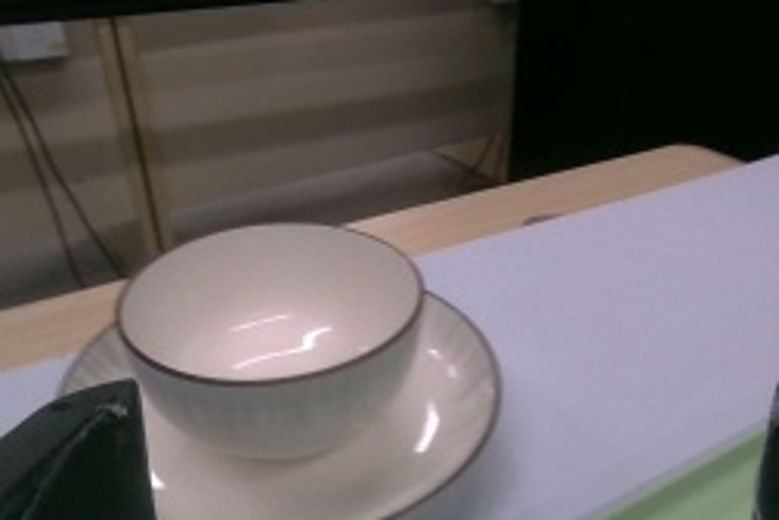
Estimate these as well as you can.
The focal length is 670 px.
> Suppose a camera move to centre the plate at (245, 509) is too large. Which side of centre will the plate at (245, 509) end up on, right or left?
Right.
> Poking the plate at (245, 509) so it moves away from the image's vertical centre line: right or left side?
Right.
